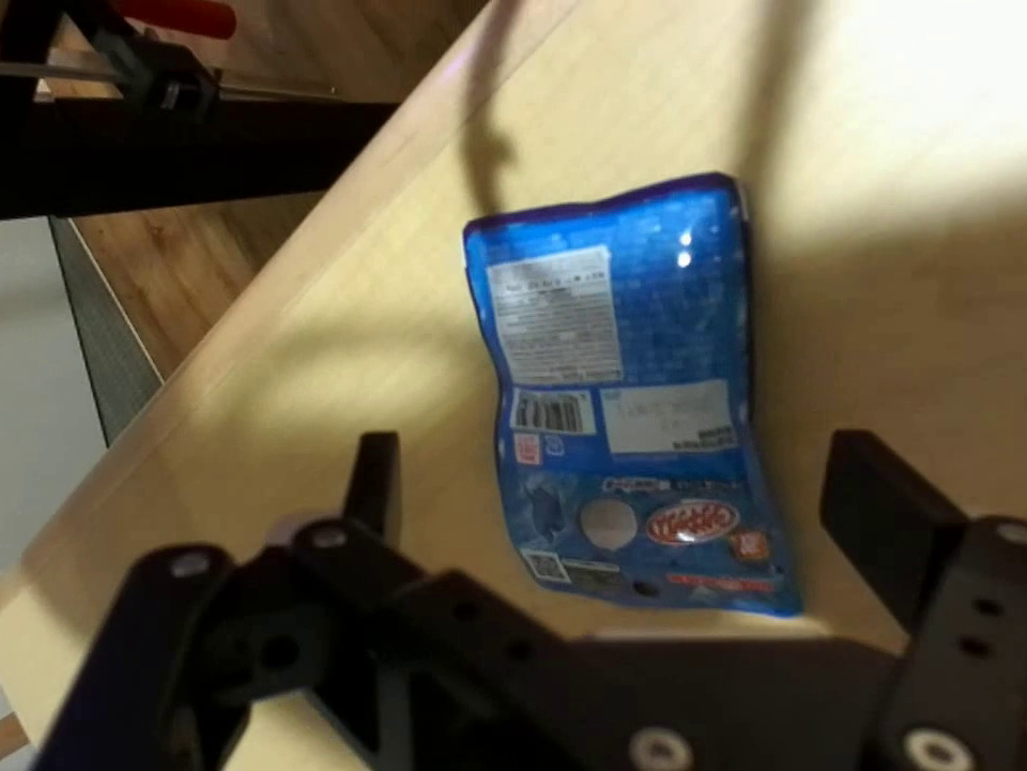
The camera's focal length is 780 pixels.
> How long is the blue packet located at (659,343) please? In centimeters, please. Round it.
12 centimeters.
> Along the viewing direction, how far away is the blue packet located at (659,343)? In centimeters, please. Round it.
20 centimeters.
